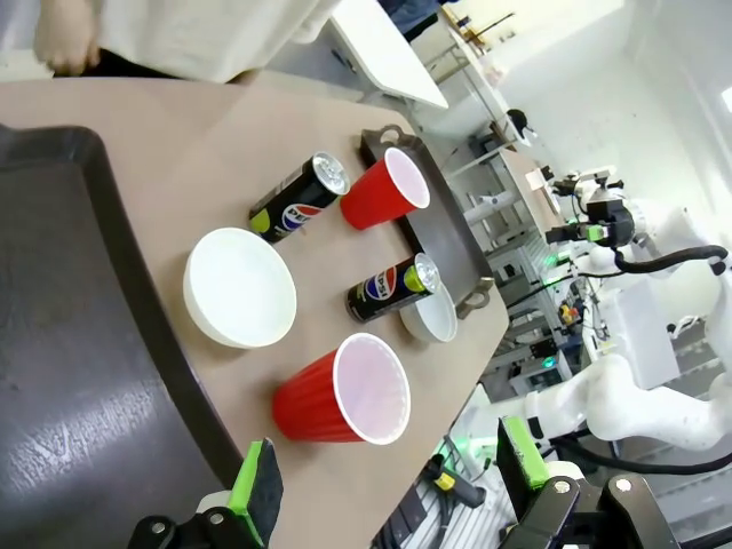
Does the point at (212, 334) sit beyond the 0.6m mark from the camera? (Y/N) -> N.
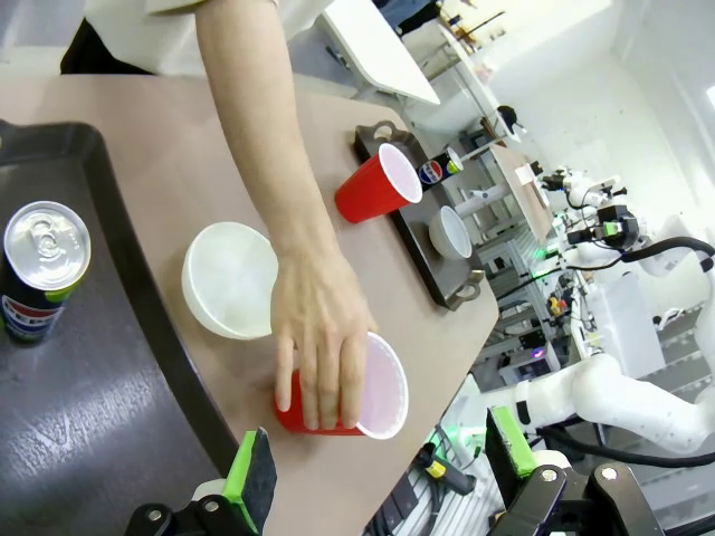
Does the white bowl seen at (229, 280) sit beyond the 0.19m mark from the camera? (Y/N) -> Y.
